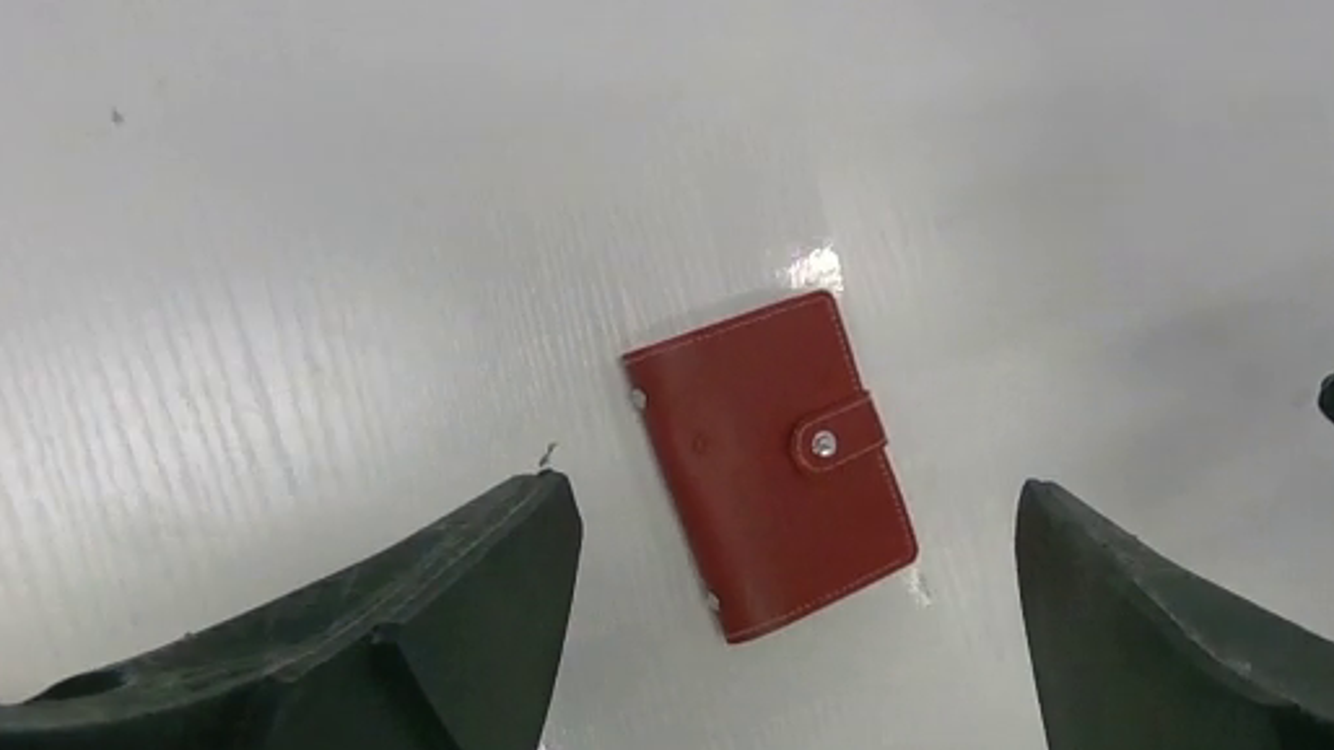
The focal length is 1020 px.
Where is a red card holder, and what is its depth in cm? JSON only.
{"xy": [764, 424], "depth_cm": 34.6}
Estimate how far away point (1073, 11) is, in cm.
44.5
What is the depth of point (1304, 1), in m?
0.52
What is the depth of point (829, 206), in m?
0.38
